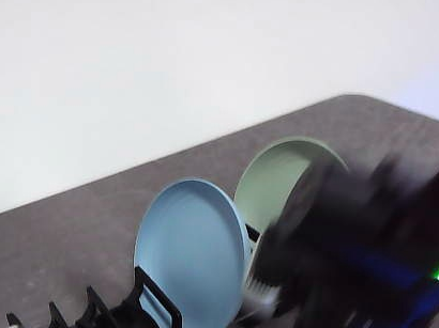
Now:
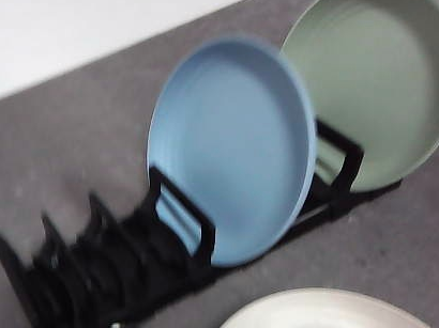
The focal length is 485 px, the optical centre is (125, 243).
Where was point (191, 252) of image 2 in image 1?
out of view
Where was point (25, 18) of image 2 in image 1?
[44, 147]
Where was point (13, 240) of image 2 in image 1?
[24, 323]
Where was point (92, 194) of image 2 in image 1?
[89, 288]
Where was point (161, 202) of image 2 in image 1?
[143, 295]
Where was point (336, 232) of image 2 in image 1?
[281, 325]
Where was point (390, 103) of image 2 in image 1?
hidden
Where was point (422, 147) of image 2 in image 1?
hidden
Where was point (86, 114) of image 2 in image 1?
[88, 222]
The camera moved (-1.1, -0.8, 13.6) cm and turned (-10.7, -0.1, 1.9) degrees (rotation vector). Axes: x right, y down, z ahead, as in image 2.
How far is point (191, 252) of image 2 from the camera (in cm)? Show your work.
Same point in image 1: out of view, so can't triangulate
Estimated depth: about 46.7 cm
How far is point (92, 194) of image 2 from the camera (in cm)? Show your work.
Same point in image 1: (89, 288)
Lens distortion: small
With the camera's turn undone = (89, 288) rotated by (10.7, 0.1, -1.9) degrees = (90, 198)
Parallax in y = 198 - 194 = 4 px, too small to triangulate
Estimated depth: about 47.4 cm
